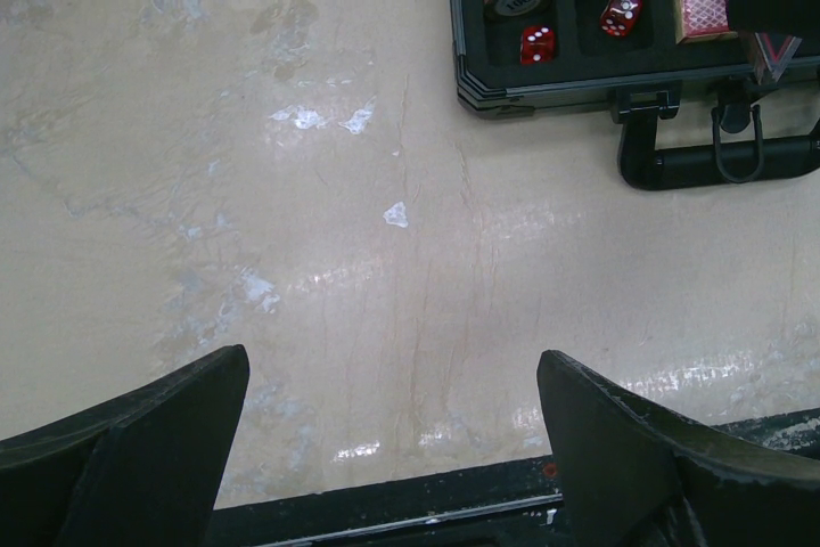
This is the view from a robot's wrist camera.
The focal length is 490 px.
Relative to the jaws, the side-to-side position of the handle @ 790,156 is 0.237 m right.
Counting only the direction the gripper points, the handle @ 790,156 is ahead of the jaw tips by 0.172 m.
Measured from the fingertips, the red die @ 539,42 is 0.219 m away.
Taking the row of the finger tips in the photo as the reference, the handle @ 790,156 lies above it.
